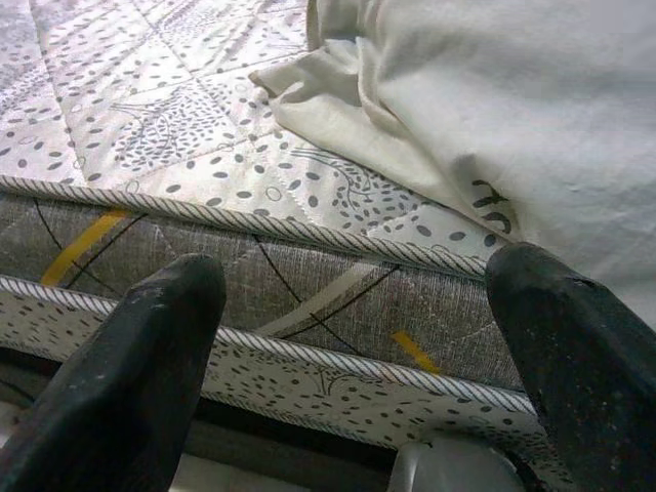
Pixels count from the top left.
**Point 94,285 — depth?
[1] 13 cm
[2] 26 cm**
[2]

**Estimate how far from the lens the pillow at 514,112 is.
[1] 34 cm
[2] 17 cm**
[2]

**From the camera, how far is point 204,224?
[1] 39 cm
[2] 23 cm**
[2]

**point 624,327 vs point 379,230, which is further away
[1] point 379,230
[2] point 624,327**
[1]

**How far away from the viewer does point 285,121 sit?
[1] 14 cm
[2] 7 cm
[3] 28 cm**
[3]

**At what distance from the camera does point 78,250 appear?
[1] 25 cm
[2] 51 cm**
[1]

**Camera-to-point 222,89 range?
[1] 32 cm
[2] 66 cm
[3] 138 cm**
[1]

